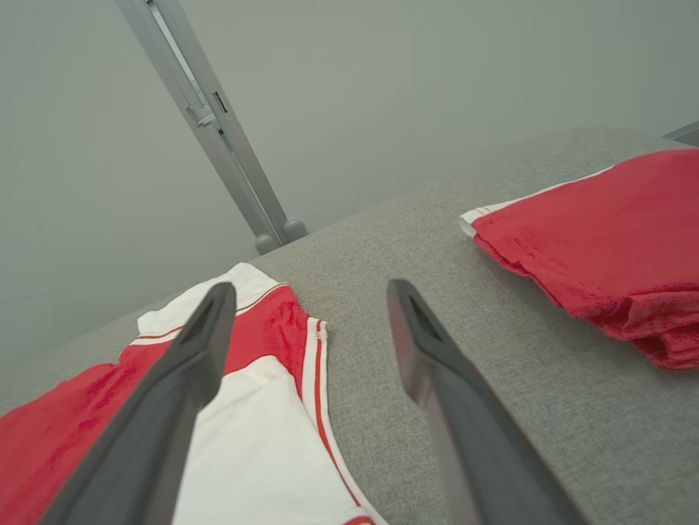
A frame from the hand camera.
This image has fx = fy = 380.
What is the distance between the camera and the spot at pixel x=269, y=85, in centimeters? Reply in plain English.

The distance from the camera to the spot at pixel x=269, y=85 is 56 centimeters.

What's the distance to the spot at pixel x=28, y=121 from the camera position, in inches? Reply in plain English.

Looking through the camera, the spot at pixel x=28, y=121 is about 18 inches away.

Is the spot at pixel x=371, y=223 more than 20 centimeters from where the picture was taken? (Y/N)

Y.

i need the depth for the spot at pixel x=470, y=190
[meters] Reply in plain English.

The distance from the camera to the spot at pixel x=470, y=190 is 0.38 meters.

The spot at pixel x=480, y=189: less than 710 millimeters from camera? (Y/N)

Y.

